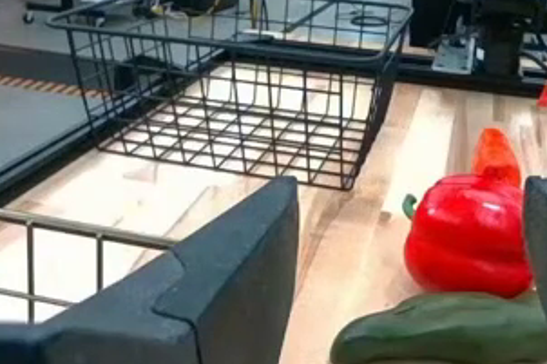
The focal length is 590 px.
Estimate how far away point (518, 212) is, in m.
0.35
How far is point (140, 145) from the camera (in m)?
0.55
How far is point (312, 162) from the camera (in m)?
0.54
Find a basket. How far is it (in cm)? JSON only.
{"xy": [239, 89], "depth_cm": 70.6}
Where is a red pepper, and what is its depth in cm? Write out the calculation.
Position in the image: (466, 256)
Edge pixels: (468, 174), (468, 290)
Span in the image = 290 - 174 = 116 px
Actual span ~ 7.0 cm
Depth = focal length * actual span / span in the image = 590 * 7.0 / 116 = 35.6 cm
